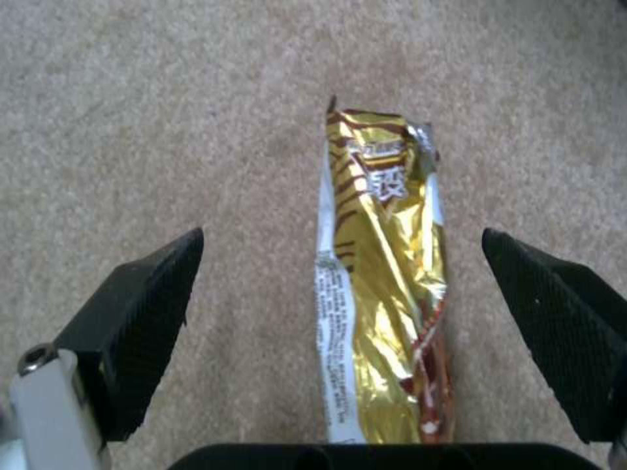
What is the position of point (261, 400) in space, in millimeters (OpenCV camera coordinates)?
(-27, 63, 160)

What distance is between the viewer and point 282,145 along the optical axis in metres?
0.19

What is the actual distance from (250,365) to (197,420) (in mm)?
32

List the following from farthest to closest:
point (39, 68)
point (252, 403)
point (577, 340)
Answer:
point (39, 68), point (252, 403), point (577, 340)

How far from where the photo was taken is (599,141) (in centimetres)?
19.7

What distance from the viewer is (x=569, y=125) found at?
19.8 cm

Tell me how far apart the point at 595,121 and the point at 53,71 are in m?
0.34

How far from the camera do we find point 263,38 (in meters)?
0.20

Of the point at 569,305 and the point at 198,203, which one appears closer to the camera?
the point at 569,305

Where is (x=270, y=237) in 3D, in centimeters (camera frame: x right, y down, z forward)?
(-2.5, 0.2, 17.8)

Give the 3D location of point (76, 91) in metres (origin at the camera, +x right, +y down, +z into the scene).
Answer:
(-0.146, -0.065, 0.193)

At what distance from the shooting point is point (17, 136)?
18.6 cm

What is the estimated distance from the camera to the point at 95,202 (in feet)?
0.59

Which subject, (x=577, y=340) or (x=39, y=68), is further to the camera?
(x=39, y=68)

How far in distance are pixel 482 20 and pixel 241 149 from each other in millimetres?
172

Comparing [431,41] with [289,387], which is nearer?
[289,387]

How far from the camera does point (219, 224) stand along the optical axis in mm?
178

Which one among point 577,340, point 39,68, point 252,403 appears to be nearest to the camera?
point 577,340

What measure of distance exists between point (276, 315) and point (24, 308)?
0.435 ft

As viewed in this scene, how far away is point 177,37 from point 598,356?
9.13 inches

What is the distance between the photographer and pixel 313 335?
0.17 metres

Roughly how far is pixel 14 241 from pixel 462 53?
0.28m

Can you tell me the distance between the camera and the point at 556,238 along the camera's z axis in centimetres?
18.3
